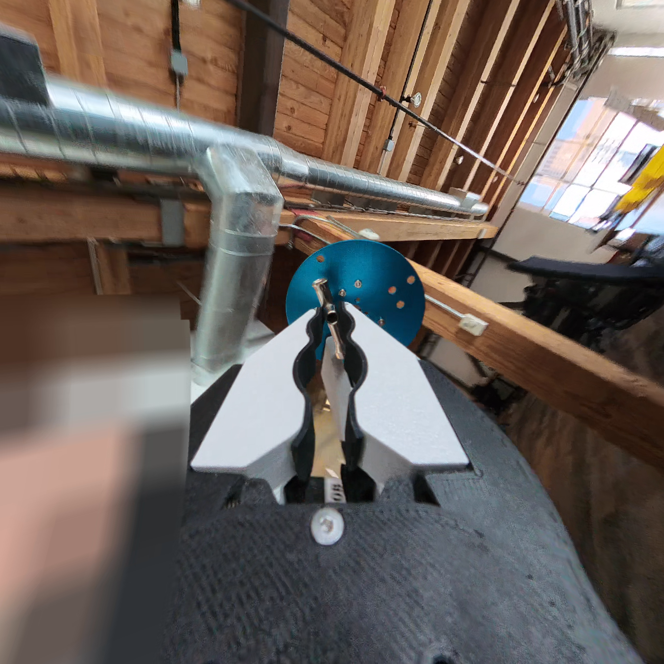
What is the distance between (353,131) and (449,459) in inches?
136.72

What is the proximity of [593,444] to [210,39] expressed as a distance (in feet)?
13.34

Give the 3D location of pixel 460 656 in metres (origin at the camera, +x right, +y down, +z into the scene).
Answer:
(0.017, 0.043, 0.037)

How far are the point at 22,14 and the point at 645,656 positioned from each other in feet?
12.21

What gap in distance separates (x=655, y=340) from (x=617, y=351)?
67.1cm

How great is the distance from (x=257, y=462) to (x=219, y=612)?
1.03 inches

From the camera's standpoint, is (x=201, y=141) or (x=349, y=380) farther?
(x=201, y=141)

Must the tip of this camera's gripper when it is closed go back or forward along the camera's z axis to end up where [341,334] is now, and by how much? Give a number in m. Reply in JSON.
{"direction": "back", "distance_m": 0.019}

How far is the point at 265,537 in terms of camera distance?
0.159 ft

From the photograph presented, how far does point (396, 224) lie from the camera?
3668 mm

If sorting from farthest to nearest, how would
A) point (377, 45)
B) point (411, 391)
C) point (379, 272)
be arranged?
point (377, 45)
point (379, 272)
point (411, 391)

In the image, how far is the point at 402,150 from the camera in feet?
12.05

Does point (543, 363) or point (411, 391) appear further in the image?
point (543, 363)

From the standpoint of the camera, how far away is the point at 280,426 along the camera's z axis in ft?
0.24

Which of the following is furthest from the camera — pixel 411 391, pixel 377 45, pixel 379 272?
pixel 377 45

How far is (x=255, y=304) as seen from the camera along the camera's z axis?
2.27 metres

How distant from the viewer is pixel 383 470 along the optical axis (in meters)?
0.07

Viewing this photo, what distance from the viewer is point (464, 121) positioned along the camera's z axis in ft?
13.67

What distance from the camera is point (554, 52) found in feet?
16.04

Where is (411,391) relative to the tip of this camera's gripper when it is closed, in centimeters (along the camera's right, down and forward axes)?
(2.5, 3.1, -7.0)

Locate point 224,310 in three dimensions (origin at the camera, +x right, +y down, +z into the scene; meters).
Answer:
(-0.803, -0.164, 2.076)

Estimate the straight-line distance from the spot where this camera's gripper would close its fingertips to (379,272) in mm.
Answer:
34

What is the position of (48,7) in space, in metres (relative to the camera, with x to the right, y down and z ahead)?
(-1.447, -1.657, 1.424)

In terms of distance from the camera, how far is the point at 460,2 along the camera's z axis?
2.94 meters

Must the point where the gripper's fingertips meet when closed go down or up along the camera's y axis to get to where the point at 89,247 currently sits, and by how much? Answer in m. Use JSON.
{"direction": "up", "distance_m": 0.601}

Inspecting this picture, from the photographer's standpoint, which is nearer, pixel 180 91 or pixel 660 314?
pixel 180 91

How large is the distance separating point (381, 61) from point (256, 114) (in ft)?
6.25
